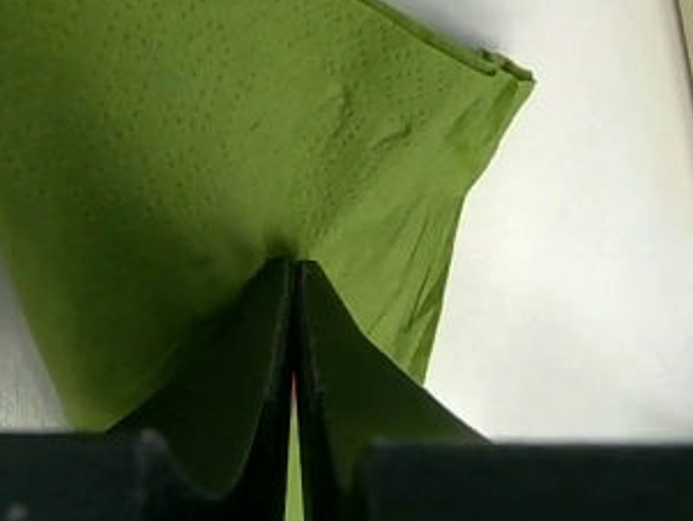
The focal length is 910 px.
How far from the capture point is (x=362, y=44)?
0.138 meters

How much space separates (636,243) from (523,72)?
108mm

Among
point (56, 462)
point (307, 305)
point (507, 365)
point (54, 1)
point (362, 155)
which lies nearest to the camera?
point (56, 462)

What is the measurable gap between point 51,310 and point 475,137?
8.9cm

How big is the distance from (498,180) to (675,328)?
0.157 m

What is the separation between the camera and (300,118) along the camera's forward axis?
137mm

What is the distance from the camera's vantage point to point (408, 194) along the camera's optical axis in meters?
0.168

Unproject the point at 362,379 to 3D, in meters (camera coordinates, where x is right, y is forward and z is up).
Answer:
(0.002, 0.097, -0.012)

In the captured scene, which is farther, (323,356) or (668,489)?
(323,356)

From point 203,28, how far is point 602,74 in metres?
0.126

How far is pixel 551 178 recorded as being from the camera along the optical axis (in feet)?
0.709

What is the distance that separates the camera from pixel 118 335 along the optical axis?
13.0 cm

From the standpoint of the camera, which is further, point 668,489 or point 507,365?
point 507,365

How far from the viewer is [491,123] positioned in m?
0.177

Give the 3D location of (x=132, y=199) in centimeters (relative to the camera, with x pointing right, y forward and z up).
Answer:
(-2.9, 12.0, 0.8)

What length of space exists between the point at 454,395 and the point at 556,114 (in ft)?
0.242

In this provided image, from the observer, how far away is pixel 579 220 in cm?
23.6

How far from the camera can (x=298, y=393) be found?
0.094m

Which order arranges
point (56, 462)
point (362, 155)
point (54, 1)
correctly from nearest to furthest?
point (56, 462)
point (54, 1)
point (362, 155)

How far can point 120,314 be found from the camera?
0.422 feet

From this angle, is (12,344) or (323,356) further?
(12,344)

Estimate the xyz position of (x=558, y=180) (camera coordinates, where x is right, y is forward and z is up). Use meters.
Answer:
(0.051, 0.219, 0.019)
